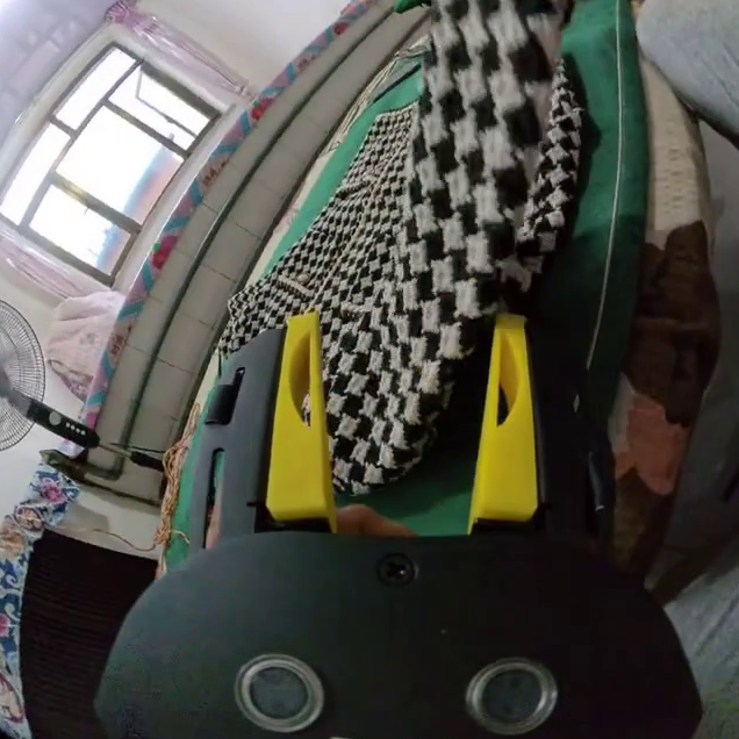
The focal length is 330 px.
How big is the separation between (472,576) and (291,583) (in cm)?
3.1

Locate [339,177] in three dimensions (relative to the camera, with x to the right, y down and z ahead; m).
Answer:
(-0.080, -0.444, 0.681)

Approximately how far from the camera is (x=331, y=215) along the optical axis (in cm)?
57.0

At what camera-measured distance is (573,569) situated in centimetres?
4.7

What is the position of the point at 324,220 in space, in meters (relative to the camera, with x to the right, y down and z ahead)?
(-0.091, -0.281, 0.581)

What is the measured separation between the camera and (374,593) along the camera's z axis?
0.163 ft

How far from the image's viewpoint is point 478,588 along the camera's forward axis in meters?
0.05

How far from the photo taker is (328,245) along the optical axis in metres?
0.53

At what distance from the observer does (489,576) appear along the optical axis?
4.9cm

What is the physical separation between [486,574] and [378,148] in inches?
27.28

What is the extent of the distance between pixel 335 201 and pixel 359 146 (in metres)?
0.23

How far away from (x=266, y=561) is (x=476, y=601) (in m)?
0.04

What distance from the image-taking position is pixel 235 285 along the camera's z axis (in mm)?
1451

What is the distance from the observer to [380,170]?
508 mm

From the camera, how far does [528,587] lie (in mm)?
46

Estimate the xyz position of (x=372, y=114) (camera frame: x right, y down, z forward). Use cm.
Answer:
(-1.1, -69.5, 72.7)
